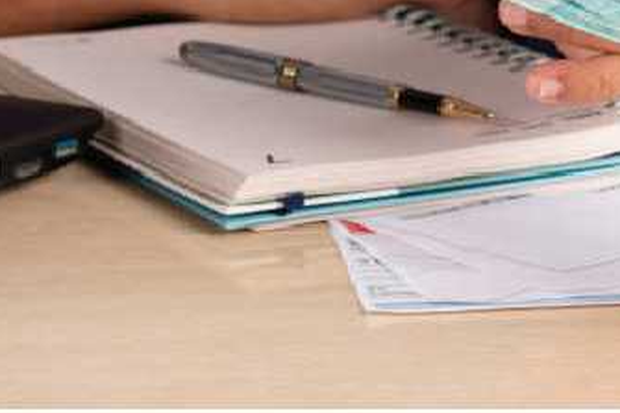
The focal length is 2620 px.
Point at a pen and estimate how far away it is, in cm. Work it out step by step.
Pixel: (321, 78)
Edges: (180, 49), (495, 115)
Apparent size = √((495 - 180)² + (115 - 49)²) = 322 px
Actual size ≈ 11.9 cm
Depth = focal length × actual size / apparent size = 2620 × 11.9 / 322 = 96.8 cm
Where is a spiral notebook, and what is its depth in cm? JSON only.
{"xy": [317, 136], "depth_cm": 91.5}
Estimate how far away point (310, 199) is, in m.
0.884
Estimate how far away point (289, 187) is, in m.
0.878
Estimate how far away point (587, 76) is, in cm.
91.4
